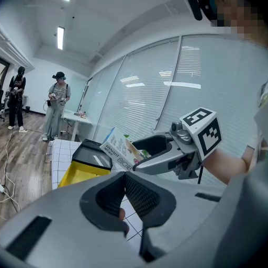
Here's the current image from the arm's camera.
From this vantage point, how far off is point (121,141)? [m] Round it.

0.17 metres

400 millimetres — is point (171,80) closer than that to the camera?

No

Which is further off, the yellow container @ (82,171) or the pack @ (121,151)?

The yellow container

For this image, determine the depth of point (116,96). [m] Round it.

1.16 metres

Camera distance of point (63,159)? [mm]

318 millimetres

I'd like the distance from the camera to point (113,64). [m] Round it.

1.55 metres

